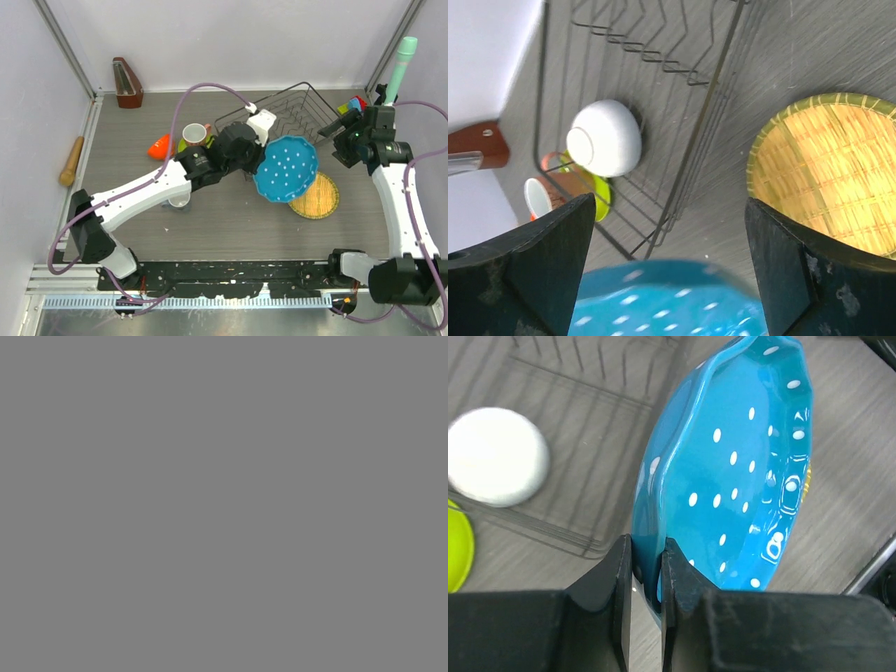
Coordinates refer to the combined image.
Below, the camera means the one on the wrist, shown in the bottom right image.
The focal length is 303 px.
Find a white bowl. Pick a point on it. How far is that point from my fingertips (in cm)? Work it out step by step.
Where the fingertips would meet: pixel (643, 542), depth: about 14.9 cm
White bowl: pixel (493, 465), depth: about 31.2 cm
Forward = object depth - fingertip depth = 31.2 - 14.9 = 16.3 cm
Right of the fingertips: about -15.9 cm
Down from the fingertips: about -5.9 cm
Distance = sqrt(forward^2 + right^2 + down^2) = sqrt(16.3^2 + (-15.9)^2 + (-5.9)^2) = 23.5 cm
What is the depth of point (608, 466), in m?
0.405
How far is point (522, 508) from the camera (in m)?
0.387
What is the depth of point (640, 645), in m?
0.369
